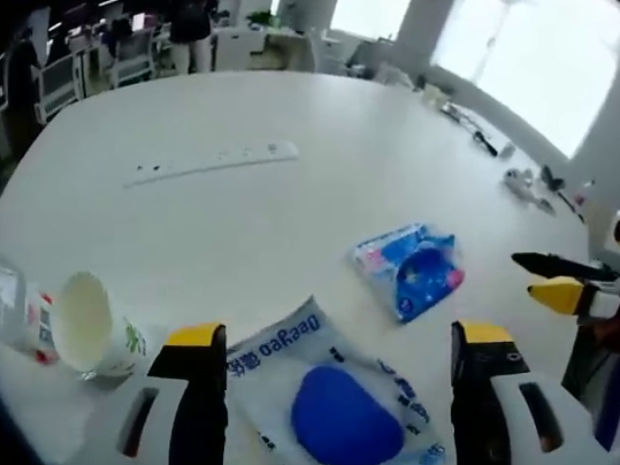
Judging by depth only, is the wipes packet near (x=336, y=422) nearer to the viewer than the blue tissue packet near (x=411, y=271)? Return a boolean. True
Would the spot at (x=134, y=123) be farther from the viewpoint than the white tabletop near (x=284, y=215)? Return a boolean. True
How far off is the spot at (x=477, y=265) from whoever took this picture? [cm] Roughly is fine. I'd estimate 31cm.
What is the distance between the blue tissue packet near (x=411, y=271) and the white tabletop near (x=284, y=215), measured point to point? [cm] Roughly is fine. The distance is about 17cm.
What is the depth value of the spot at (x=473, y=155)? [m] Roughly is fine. The camera is 0.63m from the spot at (x=473, y=155).
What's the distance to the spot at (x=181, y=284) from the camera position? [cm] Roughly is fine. About 22cm.
